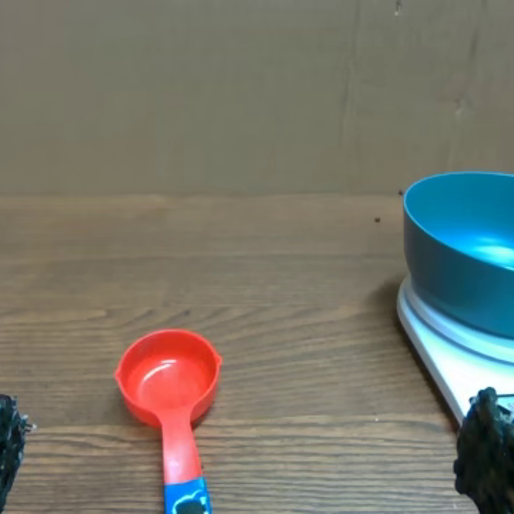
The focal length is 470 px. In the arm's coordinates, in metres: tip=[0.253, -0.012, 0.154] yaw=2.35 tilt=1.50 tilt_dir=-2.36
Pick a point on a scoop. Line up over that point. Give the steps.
Scoop: pixel (166, 376)
Going straight down, the gripper lands: below the picture
Offset right in the picture ≈ -0.051 m
Offset up in the picture ≈ 0.164 m
Picture right, in the arm's axes = (cos(yaw), sin(yaw)) = (cos(2.35), sin(2.35)) = (-0.703, 0.711)
Picture up, in the arm's axes = (-sin(yaw), cos(yaw)) = (-0.711, -0.703)
Move = offset right × picture right + offset up × picture up = -0.051 × (-0.703, 0.711) + 0.164 × (-0.711, -0.703) = (-0.081, -0.152) m
Target = tip + move = (0.253, -0.012) + (-0.081, -0.152) = (0.172, -0.164) m
Distance to move = √((-0.081)² + (-0.152)²) = 0.172 m
Lined up already (within 0.02 m)? 0.172 ≥ 0.02, so no
